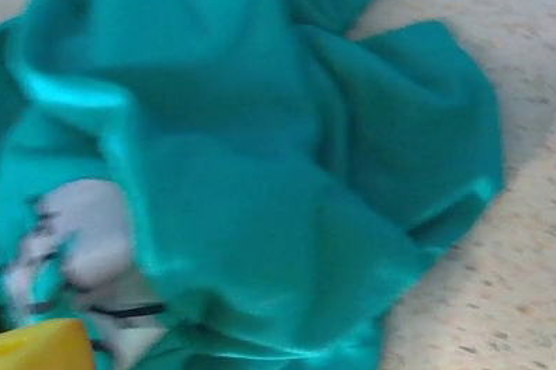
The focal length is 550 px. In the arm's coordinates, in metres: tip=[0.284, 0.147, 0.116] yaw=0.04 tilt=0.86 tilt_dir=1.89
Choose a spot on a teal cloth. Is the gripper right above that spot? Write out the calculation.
Teal cloth: at (297, 165)
Spot straight below the gripper: (436, 348)
Error right in the picture ≈ -0.023 m
Error up in the picture ≈ 0.046 m
Picture right, in the arm's axes = (cos(yaw), sin(yaw)) = (cos(0.04), sin(0.04)) = (0.999, 0.040)
Picture up, in the arm's axes = (-sin(yaw), cos(yaw)) = (-0.040, 0.999)
Move = error right * picture right + error up * picture up = -0.023 * (0.999, 0.040) + 0.046 * (-0.040, 0.999) = (-0.025, 0.045) m
Target = tip + move = (0.284, 0.147) + (-0.025, 0.045) = (0.259, 0.192) m
Distance to move = sqrt((-0.025)^2 + 0.045^2) = 0.051 m
Lined up (within 0.02 m)? 0.051 >= 0.02, so no
